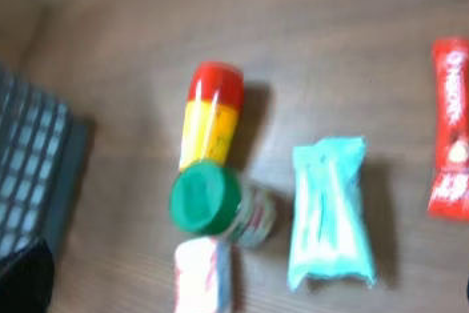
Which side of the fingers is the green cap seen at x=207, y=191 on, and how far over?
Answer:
I'd say 4.8 centimetres to the left.
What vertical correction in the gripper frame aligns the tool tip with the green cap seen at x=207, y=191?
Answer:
It's 14.7 centimetres down.
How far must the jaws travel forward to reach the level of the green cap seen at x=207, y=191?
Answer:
Close to 23.5 centimetres.
